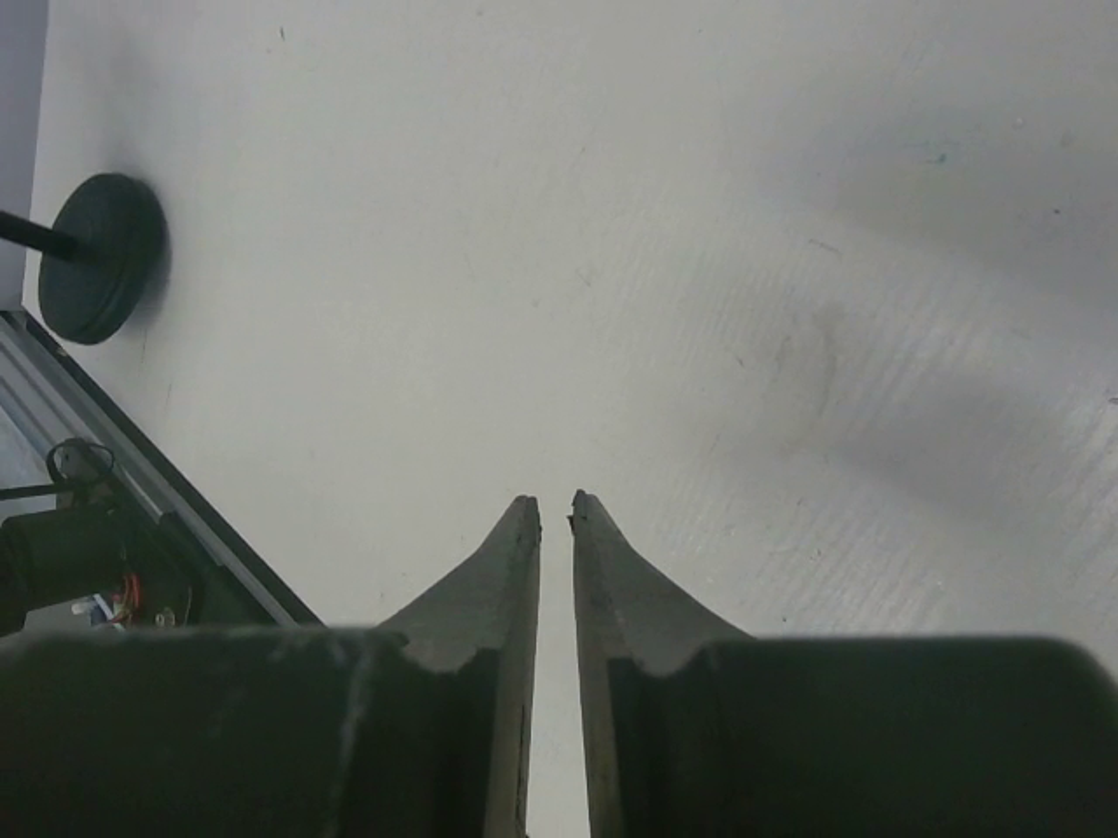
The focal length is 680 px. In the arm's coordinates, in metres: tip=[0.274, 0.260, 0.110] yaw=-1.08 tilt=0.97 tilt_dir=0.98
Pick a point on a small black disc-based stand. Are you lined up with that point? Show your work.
Small black disc-based stand: pixel (102, 248)
Going straight down, the gripper lands at: (726, 463)
Error right in the image ≈ -0.402 m
Error up in the image ≈ 0.116 m
Image right, in the arm's axes = (cos(yaw), sin(yaw)) = (cos(-1.08), sin(-1.08)) = (0.471, -0.882)
Image up, in the arm's axes = (-sin(yaw), cos(yaw)) = (0.882, 0.471)
Move = error right × image right + error up × image up = -0.402 × (0.471, -0.882) + 0.116 × (0.882, 0.471) = (-0.087, 0.409) m
Goal = tip + move = (0.274, 0.260) + (-0.087, 0.409) = (0.187, 0.669) m
Length of the move = √((-0.087)² + 0.409²) = 0.418 m
Lined up (within 0.02 m)? 0.418 ≥ 0.02, so no
